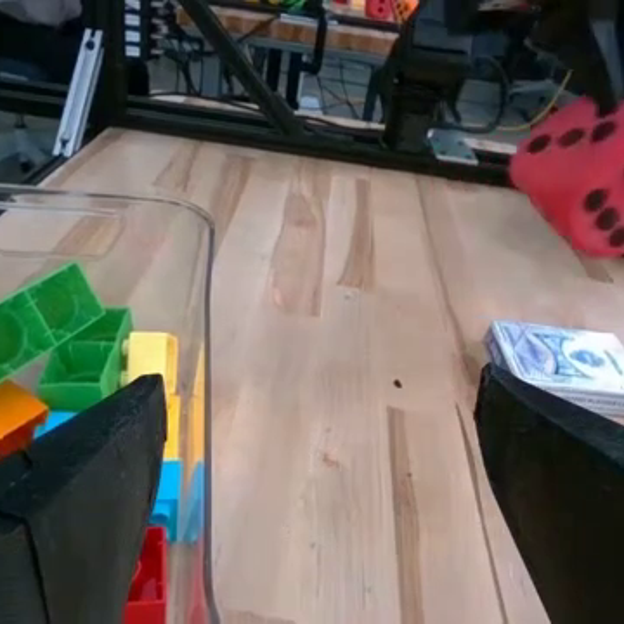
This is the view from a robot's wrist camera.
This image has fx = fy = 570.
By how much should the gripper move forward to bring its tips level with the card pack? [cm]
About 22.9 centimeters.
What's the lateral misalignment of the card pack relative to the jaws? [cm]
17.8 centimeters to the right.
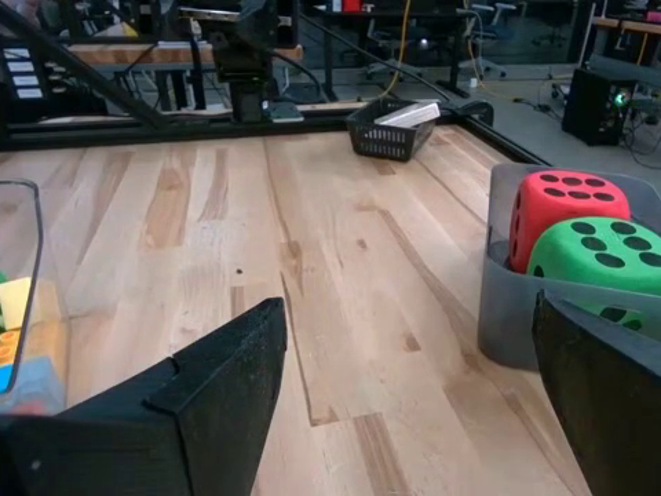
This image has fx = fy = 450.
By how much should the gripper move forward to bring its tips level with the grey bin at [508, 324]? [cm]
About 16.4 centimeters.
What's the lateral misalignment of the grey bin at [508, 324] relative to the jaws? [cm]
7.8 centimeters to the right.
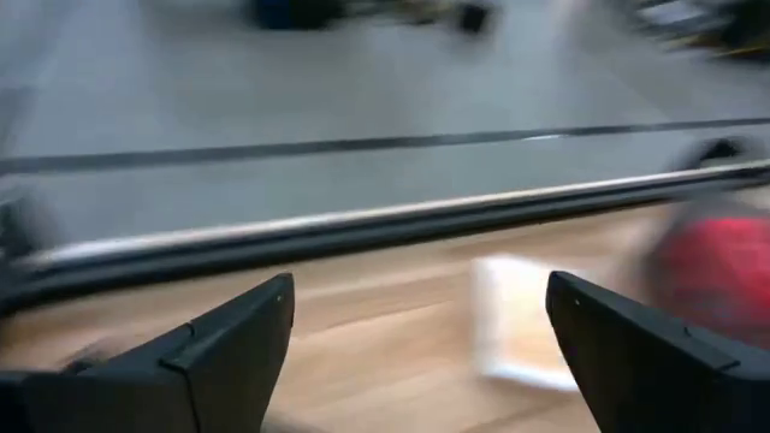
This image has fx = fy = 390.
By how much should the gripper move forward to bring its tips level with the tan block? [cm]
About 13.5 centimeters.
What's the lateral misalignment of the tan block relative to the jaws? [cm]
7.9 centimeters to the right.
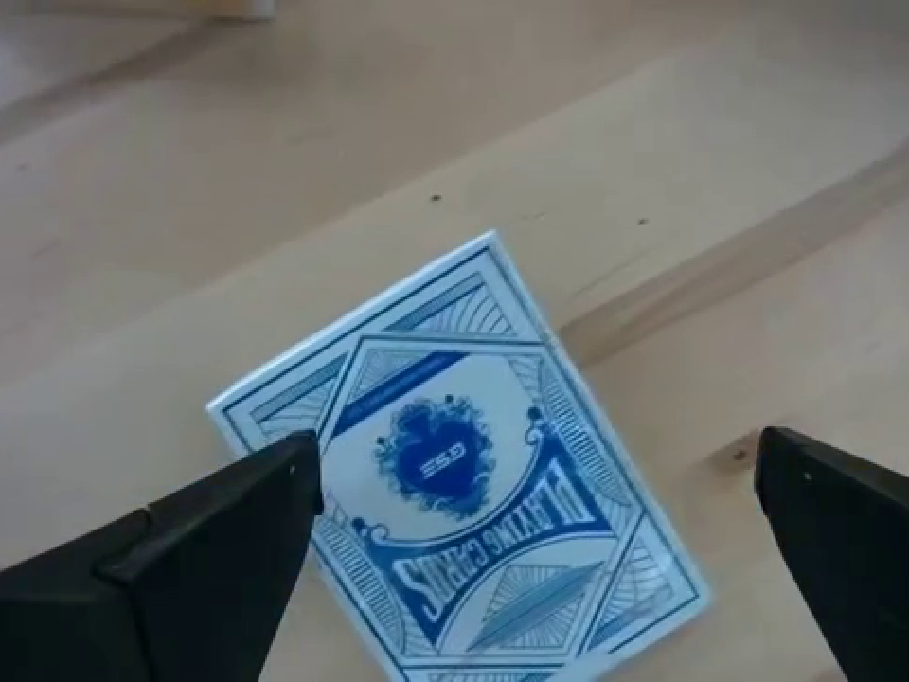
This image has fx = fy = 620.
By how much should the gripper move forward to bring its tips level with the small white-and-blue card pack at [466, 465]? [cm]
About 1.1 centimeters.
What's the lateral misalignment of the small white-and-blue card pack at [466, 465] relative to the jaws? [cm]
1.5 centimeters to the left.
